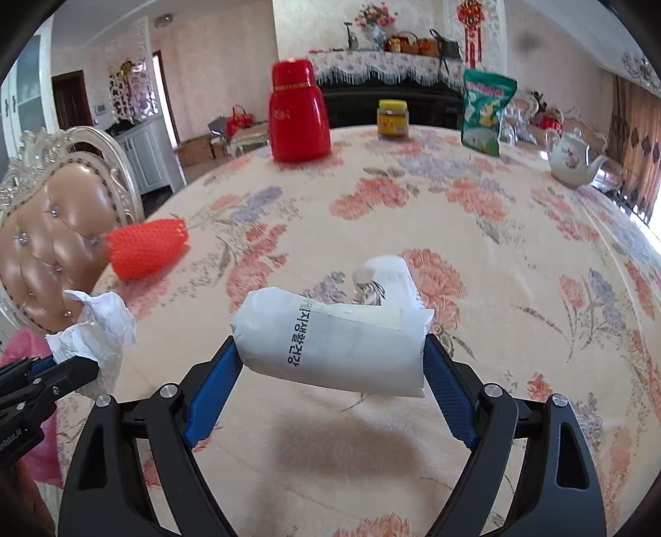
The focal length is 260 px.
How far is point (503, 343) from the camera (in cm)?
18.2
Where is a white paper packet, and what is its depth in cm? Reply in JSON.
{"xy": [334, 350], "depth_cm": 10.3}
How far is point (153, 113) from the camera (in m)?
2.049
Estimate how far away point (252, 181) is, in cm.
45.6
